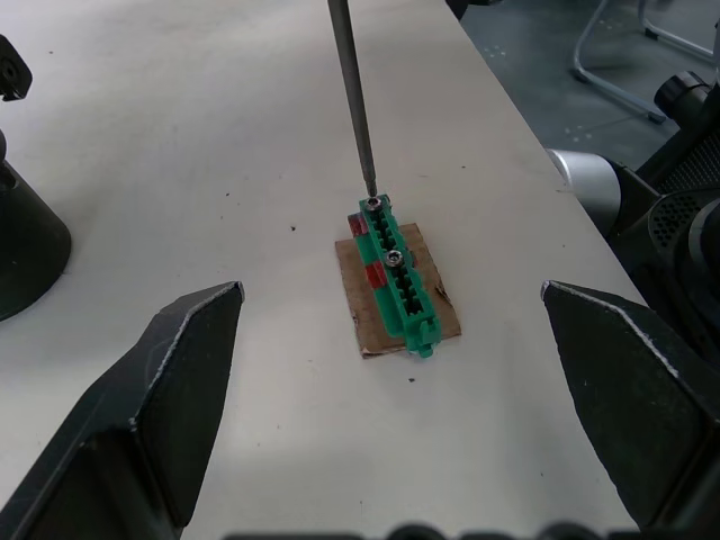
Query: What's the actual width across the small green plastic block @ (406, 308)?
A) 2.8 centimeters
B) 5.8 centimeters
C) 1.3 centimeters
Result: C)
Query: Report the longest visible dimension of the small green plastic block @ (406, 308).
A) 4.9 centimeters
B) 7.8 centimeters
Result: A)
Query: What's the range from the camera to the screwdriver @ (351, 53)?
A) 4.2 centimeters
B) 2.0 centimeters
C) 1.0 centimeters
D) 8.8 centimeters
Result: D)
